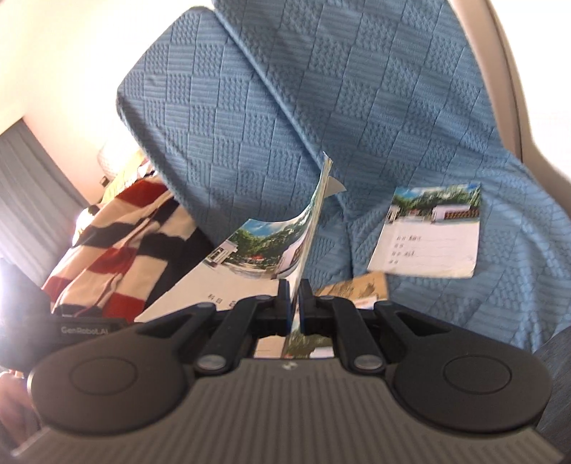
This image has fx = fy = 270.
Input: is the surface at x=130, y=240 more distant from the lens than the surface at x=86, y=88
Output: nope
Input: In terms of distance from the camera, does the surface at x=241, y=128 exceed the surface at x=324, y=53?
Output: yep
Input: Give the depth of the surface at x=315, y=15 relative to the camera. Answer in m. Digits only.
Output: 0.309
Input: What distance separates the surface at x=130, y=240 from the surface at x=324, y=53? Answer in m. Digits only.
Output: 0.618
